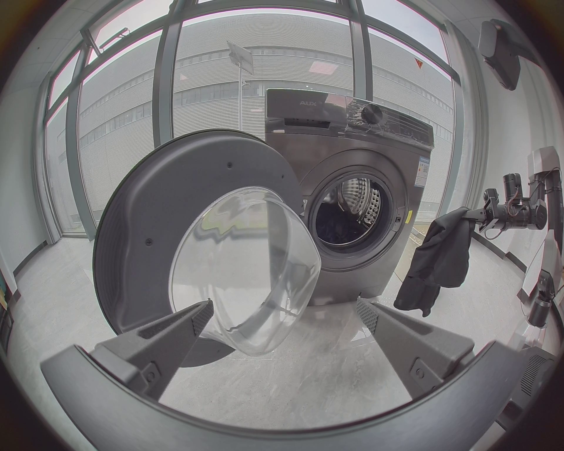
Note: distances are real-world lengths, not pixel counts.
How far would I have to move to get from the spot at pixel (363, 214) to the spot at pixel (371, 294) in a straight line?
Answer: 41.5 cm
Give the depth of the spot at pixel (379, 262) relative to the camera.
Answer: 57.7 cm
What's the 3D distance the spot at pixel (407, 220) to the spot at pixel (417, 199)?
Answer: 9.4 cm
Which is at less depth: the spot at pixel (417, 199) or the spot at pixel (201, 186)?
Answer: the spot at pixel (201, 186)
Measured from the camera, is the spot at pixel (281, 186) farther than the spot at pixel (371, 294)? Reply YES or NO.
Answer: NO
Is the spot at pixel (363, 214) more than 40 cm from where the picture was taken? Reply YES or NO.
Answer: YES
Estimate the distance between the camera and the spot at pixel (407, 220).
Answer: 49.4 cm
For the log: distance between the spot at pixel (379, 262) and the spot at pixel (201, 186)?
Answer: 69.0 cm
